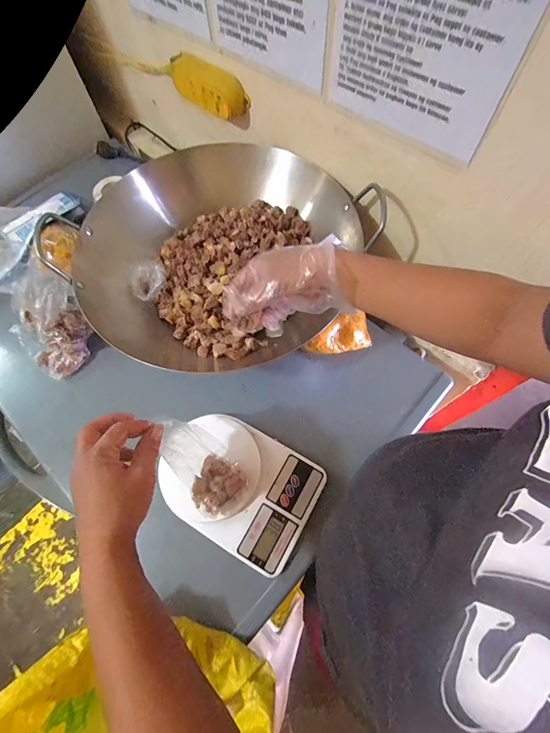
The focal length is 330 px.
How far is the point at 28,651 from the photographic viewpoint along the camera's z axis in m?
1.09

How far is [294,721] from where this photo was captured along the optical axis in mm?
1011

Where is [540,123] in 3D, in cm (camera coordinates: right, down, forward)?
(25.3, -23.1, 31.5)

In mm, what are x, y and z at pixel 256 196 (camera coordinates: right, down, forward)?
(-36, -320, 624)

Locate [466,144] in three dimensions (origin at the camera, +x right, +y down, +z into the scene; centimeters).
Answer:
(21.7, -25.2, 37.6)

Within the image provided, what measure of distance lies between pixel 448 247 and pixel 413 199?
0.276 feet

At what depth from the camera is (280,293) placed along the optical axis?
0.38m

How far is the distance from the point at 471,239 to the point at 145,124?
0.84 m

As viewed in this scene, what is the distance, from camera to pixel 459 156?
1.273 feet

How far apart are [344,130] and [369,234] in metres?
0.15

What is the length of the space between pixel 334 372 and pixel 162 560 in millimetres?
372

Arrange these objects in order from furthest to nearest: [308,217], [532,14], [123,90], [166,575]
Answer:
[123,90] > [308,217] > [166,575] > [532,14]

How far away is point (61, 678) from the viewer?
1.027 feet

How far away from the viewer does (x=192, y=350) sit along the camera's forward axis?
512mm

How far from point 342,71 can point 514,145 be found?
0.759ft

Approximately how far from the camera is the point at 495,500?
0.711 feet

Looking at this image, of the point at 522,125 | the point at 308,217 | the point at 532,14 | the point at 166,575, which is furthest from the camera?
the point at 308,217

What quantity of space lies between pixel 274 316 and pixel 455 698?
34.4 cm

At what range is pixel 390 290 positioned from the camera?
1.148ft

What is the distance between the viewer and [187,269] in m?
0.55

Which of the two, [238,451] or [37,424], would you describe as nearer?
[238,451]

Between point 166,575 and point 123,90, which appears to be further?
point 123,90
